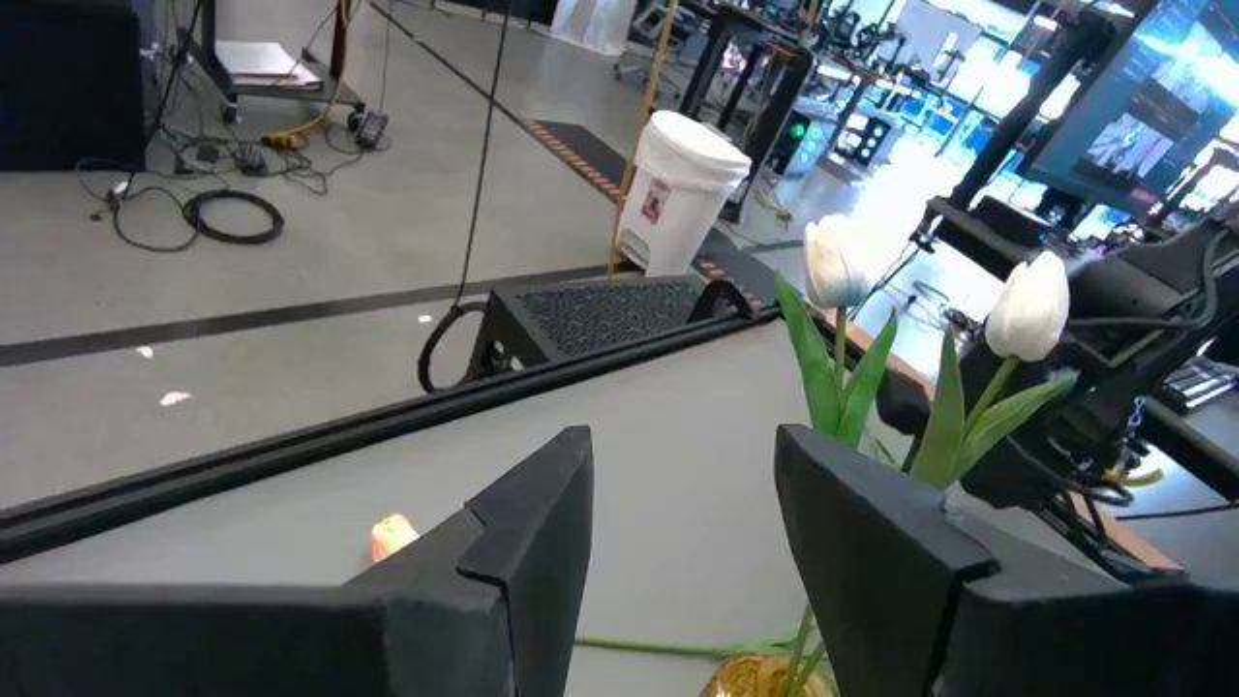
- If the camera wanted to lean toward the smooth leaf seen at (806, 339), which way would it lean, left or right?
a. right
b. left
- a
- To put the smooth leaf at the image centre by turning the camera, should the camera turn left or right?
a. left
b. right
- b
